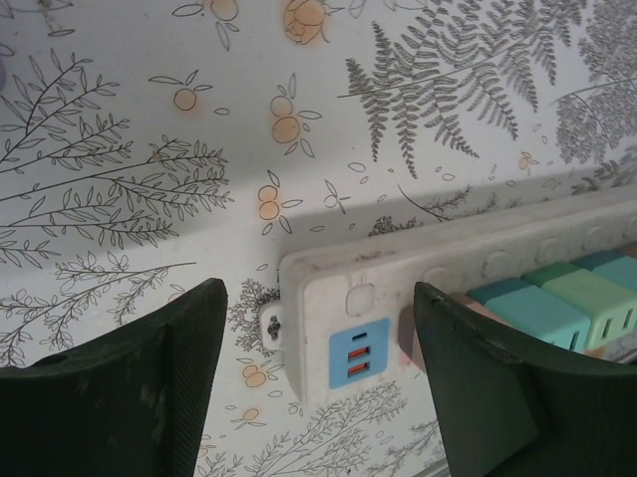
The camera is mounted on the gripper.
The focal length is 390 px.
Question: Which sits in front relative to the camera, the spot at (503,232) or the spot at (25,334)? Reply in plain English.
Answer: The spot at (25,334) is closest.

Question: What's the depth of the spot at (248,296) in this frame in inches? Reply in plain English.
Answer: Estimated at 8 in.

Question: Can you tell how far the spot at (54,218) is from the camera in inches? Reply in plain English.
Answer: Maybe 6 in.

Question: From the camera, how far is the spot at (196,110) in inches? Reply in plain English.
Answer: Somewhere near 6 in.

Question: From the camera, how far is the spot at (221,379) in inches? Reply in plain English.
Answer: About 8 in from the camera.

